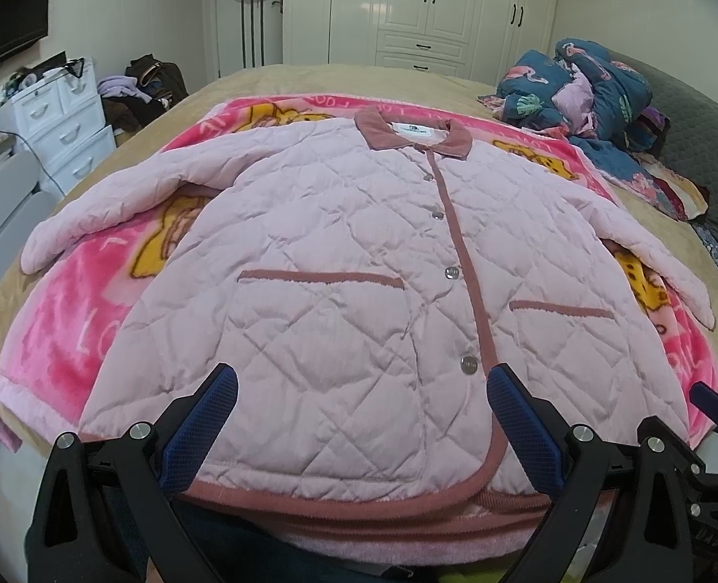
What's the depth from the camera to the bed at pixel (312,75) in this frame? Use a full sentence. Relative to the camera, the bed at pixel (312,75) sits at a depth of 1079 mm.
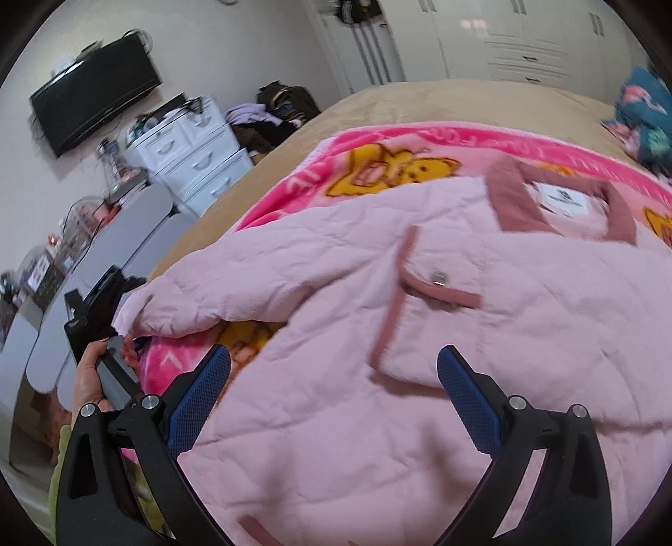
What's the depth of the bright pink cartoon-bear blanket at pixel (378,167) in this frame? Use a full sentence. Relative to the camera, the bright pink cartoon-bear blanket at pixel (378,167) sits at a depth of 430 mm.
